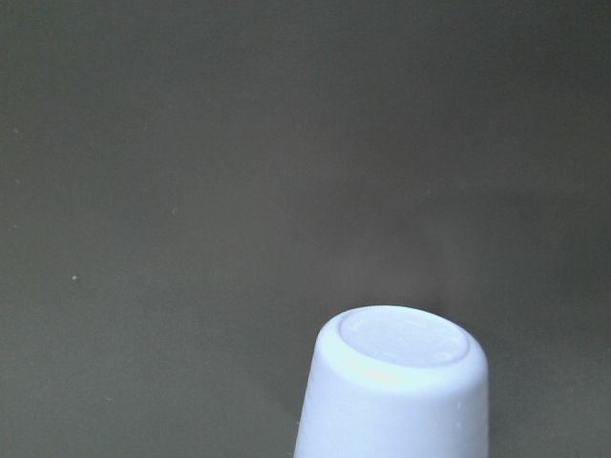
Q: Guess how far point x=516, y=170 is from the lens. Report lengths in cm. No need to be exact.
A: 15 centimetres
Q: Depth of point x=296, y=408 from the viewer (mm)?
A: 202 millimetres
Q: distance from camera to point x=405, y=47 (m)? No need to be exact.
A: 0.14 metres
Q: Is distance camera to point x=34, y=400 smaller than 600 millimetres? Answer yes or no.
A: yes
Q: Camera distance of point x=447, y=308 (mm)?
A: 173 millimetres
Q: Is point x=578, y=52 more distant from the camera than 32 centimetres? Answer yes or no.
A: no
